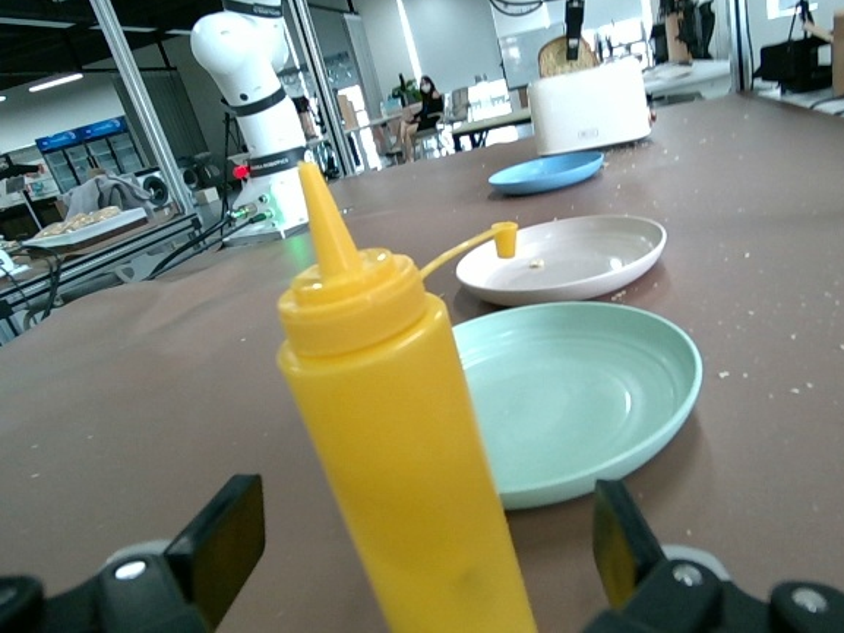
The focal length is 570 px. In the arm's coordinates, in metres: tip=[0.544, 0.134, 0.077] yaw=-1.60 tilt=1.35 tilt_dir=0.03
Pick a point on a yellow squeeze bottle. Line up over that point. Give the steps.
Yellow squeeze bottle: at (369, 354)
Spot straight below the gripper: (434, 490)
Error right in the picture ~ -0.002 m
Error up in the picture ~ -0.010 m (measured in the arm's xy plane; from this camera angle, the point appears above the landing spot)
Picture right, in the arm's axes = (cos(yaw), sin(yaw)) = (cos(-1.60), sin(-1.60)) = (-0.029, -1.000)
Picture up, in the arm's axes = (-sin(yaw), cos(yaw)) = (1.000, -0.029)
Move = error right * picture right + error up * picture up = -0.002 * (-0.029, -1.000) + (-0.010) * (1.000, -0.029) = (-0.010, 0.002) m
Goal = tip + move = (0.544, 0.134) + (-0.010, 0.002) = (0.534, 0.136) m
Distance to move = sqrt((-0.010)**2 + 0.002**2) = 0.010 m
Already lined up (within 0.02 m)? 0.010 < 0.02, so yes
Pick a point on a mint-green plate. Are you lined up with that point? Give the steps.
Mint-green plate: at (582, 388)
Spot straight below the gripper: (434, 490)
Error right in the picture ~ 0.061 m
Error up in the picture ~ 0.168 m
Picture right, in the arm's axes = (cos(yaw), sin(yaw)) = (cos(-1.60), sin(-1.60)) = (-0.029, -1.000)
Picture up, in the arm's axes = (-sin(yaw), cos(yaw)) = (1.000, -0.029)
Move = error right * picture right + error up * picture up = 0.061 * (-0.029, -1.000) + 0.168 * (1.000, -0.029) = (0.166, -0.066) m
Goal = tip + move = (0.544, 0.134) + (0.166, -0.066) = (0.710, 0.068) m
Distance to move = sqrt(0.166**2 + (-0.066)**2) = 0.179 m
Lined up (within 0.02 m)? 0.179 >= 0.02, so no
